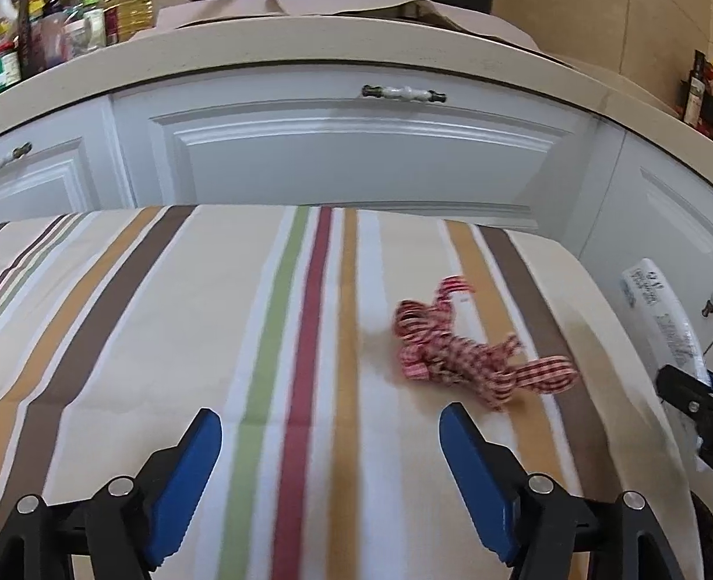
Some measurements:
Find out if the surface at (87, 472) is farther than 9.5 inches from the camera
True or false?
False.
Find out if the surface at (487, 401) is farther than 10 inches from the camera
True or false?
False.
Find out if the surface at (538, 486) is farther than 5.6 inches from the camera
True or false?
False.
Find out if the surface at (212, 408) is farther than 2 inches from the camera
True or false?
True.
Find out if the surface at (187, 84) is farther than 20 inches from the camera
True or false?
False.
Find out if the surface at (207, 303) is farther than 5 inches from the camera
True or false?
True.
